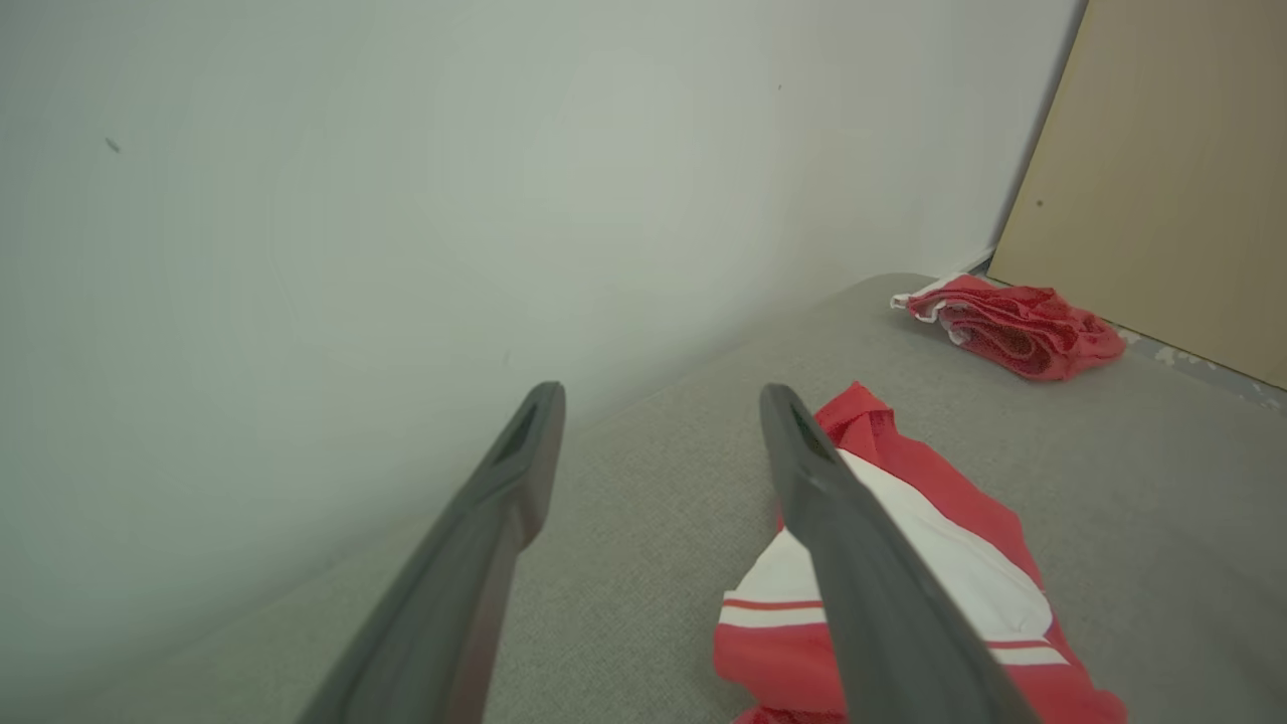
[INFO] the red garment @ (1017, 325) - width: 0.07 m
[INFO] the red garment @ (1017, 325) long side: 0.15 m
[INFO] depth at the red garment @ (1017, 325): 0.41 m
